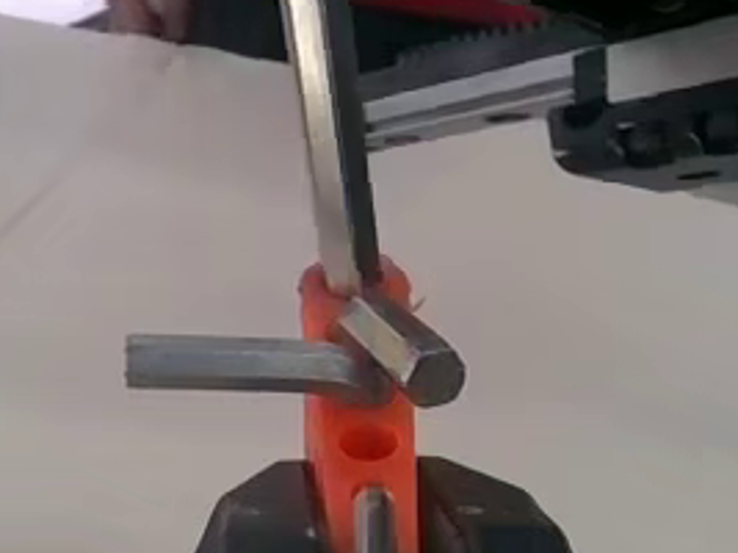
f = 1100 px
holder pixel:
(x=366, y=446)
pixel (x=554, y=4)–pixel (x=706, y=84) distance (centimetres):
2.0
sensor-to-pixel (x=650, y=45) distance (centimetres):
13.6
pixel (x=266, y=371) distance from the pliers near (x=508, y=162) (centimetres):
not in frame
